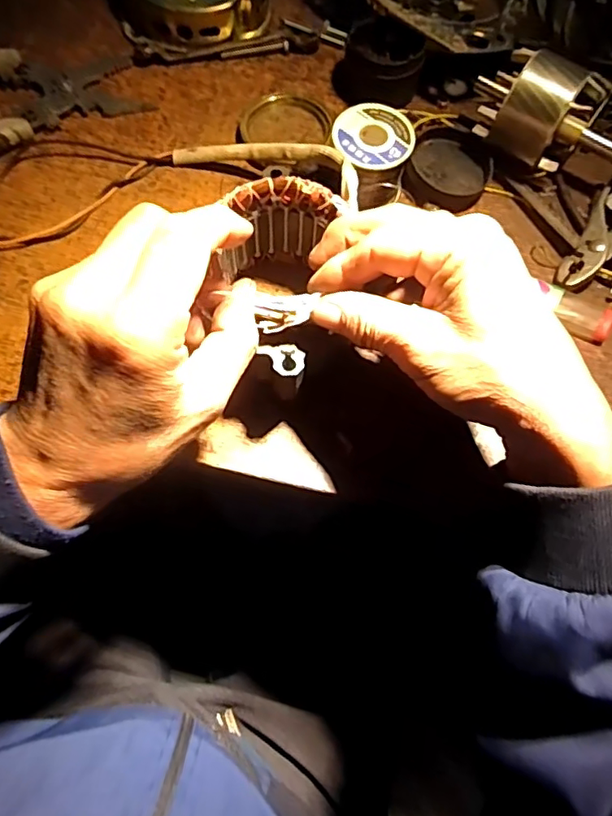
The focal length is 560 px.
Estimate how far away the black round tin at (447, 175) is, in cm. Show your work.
Opposite edges: (410, 156), (488, 182)
Actual span ≈ 5.7 cm
Span in pixels = sqrt((488 - 410)^2 + (182 - 156)^2) = 82 px
Depth = focal length * actual span / span in pixels = 560 * 5.7 / 82 = 38.9 cm
